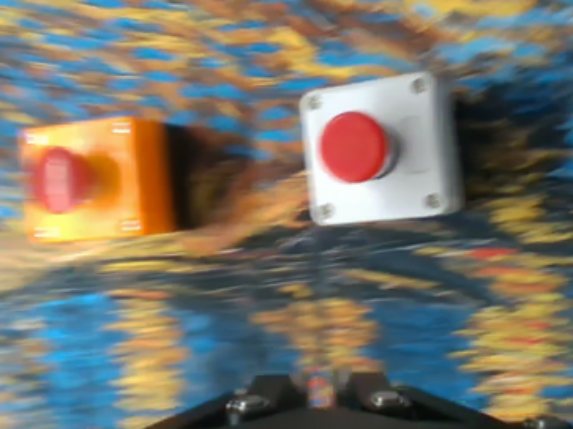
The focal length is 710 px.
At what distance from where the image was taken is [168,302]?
1.629 feet

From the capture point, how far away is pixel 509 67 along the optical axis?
0.389 metres

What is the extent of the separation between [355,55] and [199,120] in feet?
0.382

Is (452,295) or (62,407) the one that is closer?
(452,295)

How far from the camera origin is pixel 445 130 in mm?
351

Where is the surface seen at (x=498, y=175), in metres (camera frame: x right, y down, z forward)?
(0.119, -0.022, 0.393)

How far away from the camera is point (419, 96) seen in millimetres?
343

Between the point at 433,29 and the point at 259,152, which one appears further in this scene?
the point at 259,152

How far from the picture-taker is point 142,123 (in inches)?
17.19

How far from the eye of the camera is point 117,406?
1.710ft

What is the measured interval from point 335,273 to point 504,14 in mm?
181

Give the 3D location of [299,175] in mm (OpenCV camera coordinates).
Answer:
(8, -24, 448)

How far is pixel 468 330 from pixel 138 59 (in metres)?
0.285

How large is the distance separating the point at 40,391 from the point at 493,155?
378 mm

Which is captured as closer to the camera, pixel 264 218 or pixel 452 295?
pixel 452 295

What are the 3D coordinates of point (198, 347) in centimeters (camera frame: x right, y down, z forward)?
(-5.9, 8.9, 48.7)

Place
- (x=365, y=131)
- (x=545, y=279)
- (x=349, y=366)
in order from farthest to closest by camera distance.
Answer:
(x=349, y=366) > (x=545, y=279) > (x=365, y=131)

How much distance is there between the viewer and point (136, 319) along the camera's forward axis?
0.509 m

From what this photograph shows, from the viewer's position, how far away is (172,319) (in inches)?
19.51

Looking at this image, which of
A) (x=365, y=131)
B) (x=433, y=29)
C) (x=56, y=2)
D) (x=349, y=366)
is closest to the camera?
(x=365, y=131)

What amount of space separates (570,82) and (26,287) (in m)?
0.411

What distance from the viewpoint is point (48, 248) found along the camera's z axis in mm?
541

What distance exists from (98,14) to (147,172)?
0.146 meters
